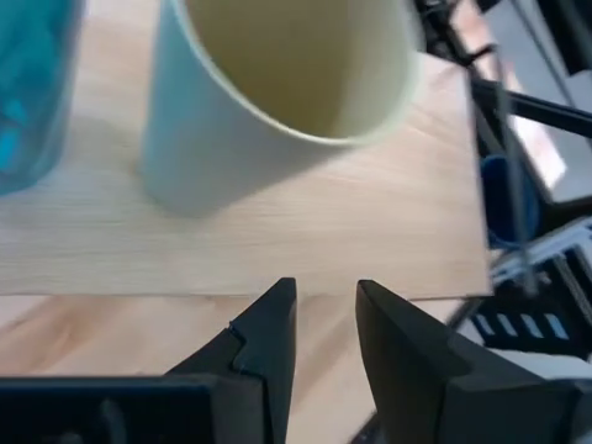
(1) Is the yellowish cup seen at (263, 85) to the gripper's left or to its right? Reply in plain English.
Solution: It's left for the yellowish cup seen at (263, 85).
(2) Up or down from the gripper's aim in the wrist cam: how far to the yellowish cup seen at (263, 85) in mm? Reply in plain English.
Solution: Roughly 54 mm up.
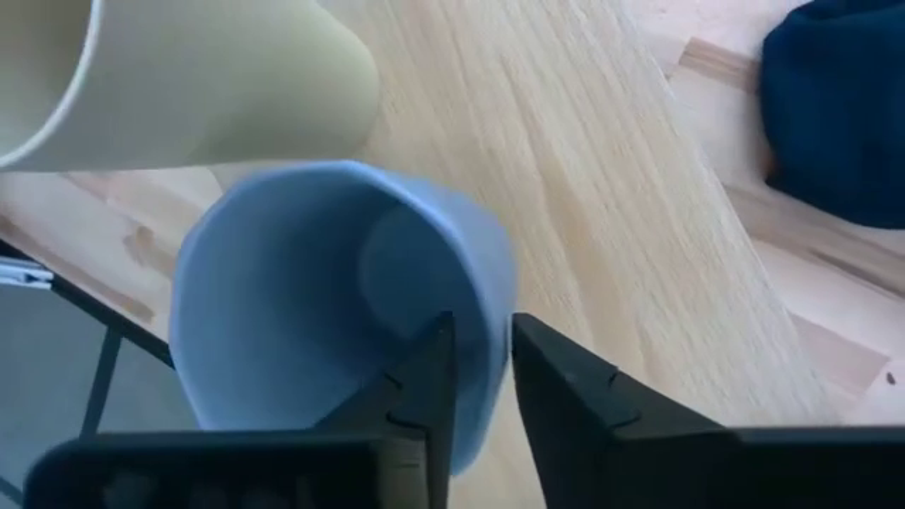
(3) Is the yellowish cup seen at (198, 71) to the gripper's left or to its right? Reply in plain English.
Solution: It's left for the yellowish cup seen at (198, 71).
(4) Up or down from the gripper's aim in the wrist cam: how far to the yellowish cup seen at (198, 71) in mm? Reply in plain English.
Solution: Roughly 58 mm up.
